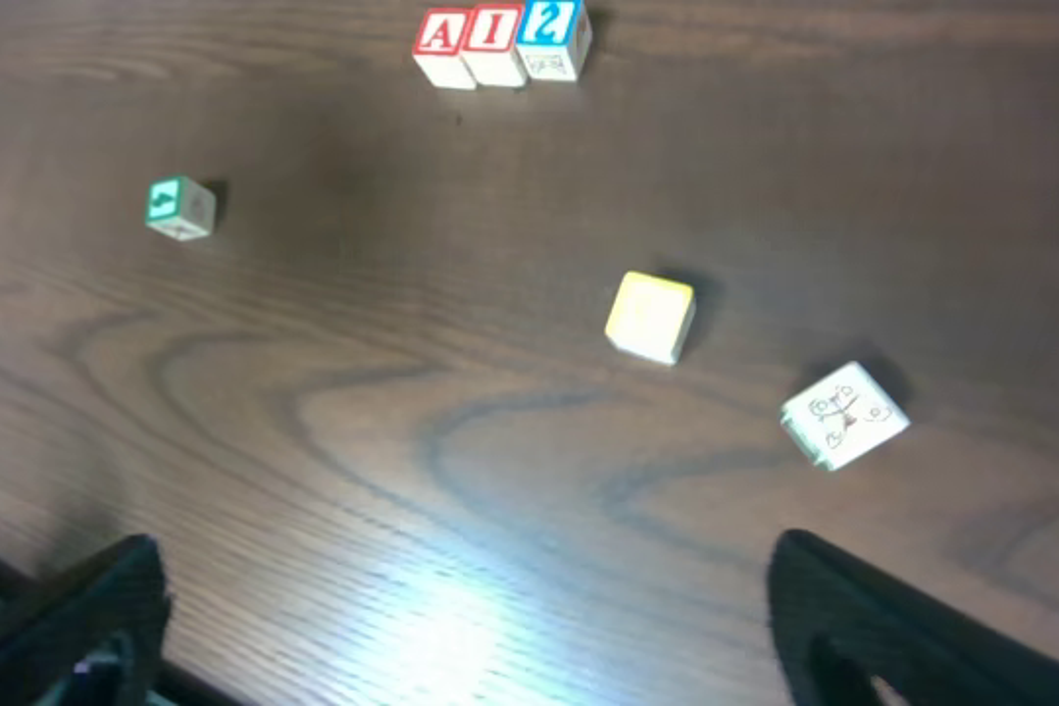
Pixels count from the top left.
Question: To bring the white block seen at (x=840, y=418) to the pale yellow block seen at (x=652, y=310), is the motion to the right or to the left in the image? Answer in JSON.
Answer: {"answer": "left"}

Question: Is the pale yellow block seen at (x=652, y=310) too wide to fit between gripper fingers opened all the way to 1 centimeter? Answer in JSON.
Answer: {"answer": true}

